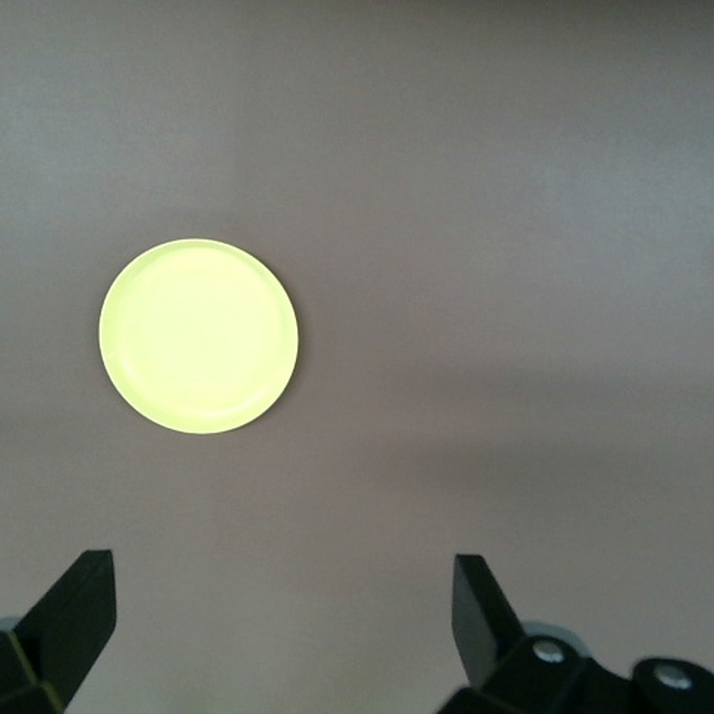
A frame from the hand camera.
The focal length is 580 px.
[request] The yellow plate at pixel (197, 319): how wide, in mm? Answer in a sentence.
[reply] To fit around the yellow plate at pixel (197, 319), the fingers should spread 184 mm.
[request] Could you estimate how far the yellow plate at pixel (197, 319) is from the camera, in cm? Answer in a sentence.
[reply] In this image, the depth of the yellow plate at pixel (197, 319) is roughly 54.9 cm.
